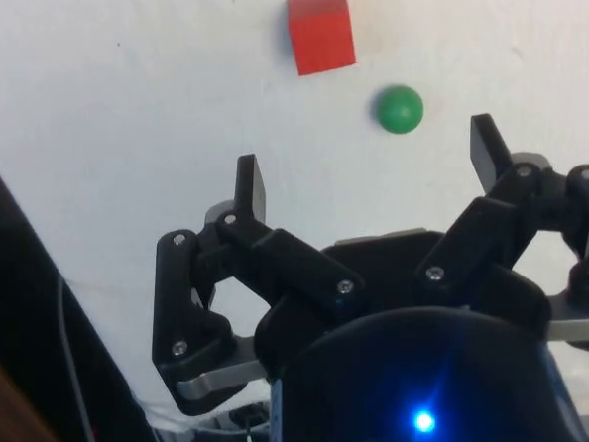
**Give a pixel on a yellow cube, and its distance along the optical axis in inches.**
not in the image

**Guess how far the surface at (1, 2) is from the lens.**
20.7 inches

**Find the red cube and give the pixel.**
(320, 30)

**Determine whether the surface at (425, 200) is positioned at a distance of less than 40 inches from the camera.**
yes

